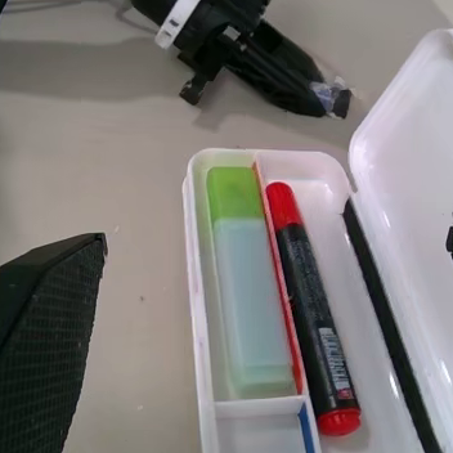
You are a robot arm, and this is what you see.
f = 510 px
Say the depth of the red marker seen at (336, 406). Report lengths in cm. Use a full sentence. The distance from the camera to the red marker seen at (336, 406) is 19.3 cm.
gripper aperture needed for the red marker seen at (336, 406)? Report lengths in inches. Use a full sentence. A gripper closing on the red marker seen at (336, 406) needs an opening of about 0.6 in.
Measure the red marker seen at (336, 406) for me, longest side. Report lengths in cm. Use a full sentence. End to end, the red marker seen at (336, 406) spans about 12.4 cm.
